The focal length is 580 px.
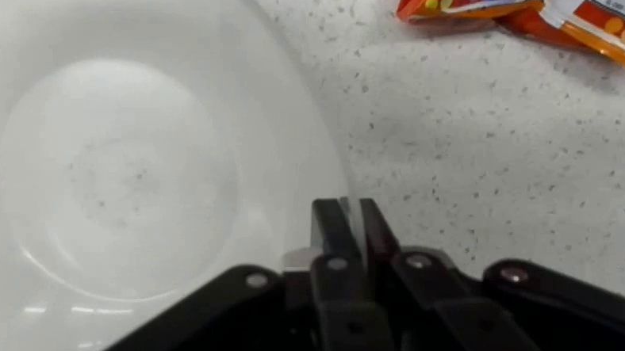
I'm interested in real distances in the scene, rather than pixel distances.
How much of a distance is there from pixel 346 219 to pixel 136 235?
127mm

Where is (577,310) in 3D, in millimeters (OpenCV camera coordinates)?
(49, 26, 116)

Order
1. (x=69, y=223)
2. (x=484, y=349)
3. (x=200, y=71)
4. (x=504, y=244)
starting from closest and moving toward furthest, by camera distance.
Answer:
1. (x=484, y=349)
2. (x=200, y=71)
3. (x=69, y=223)
4. (x=504, y=244)

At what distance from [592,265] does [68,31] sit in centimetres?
25.1

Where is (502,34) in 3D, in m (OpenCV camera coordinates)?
(0.077, -0.058, 0.253)

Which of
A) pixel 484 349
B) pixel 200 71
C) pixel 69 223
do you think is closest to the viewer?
pixel 484 349

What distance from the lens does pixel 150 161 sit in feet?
0.79

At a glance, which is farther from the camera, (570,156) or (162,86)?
(570,156)

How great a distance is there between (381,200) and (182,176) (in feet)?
0.30

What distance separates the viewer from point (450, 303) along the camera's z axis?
0.11 m

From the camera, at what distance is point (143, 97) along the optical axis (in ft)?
0.76

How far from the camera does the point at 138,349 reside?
97 mm

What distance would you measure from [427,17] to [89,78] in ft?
0.45

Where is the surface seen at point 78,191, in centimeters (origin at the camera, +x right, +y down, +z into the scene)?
(-10.2, 0.7, 24.3)

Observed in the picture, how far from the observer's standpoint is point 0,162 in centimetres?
23.5

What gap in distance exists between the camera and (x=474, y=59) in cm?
25.4

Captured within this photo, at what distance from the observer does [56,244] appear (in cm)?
24.6

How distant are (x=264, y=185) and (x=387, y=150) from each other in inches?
2.52

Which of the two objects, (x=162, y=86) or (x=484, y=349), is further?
(x=162, y=86)

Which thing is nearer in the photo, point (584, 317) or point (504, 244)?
point (584, 317)

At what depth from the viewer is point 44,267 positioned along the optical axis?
0.811 feet

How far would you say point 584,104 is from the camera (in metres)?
0.26

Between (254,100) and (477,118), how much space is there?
0.11 meters
